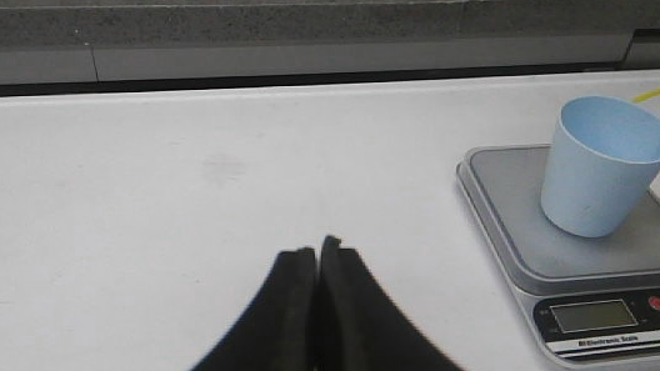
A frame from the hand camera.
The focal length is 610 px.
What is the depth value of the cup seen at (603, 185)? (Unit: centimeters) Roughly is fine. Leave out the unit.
41
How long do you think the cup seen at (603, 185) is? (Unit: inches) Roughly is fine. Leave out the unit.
4
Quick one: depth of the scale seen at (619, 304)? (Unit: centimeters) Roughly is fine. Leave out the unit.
43
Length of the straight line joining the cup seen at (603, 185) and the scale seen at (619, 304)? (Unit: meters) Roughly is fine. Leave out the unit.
0.09
